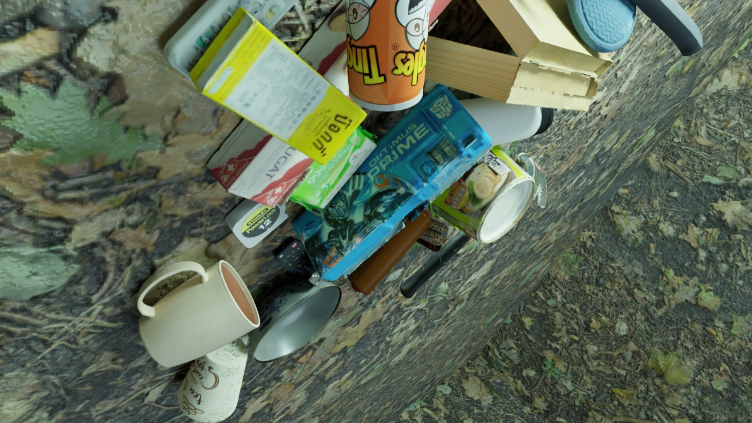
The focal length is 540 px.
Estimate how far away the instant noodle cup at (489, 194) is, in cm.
78.6
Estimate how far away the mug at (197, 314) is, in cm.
56.3
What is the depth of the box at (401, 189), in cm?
62.2
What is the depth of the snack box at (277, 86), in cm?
41.8
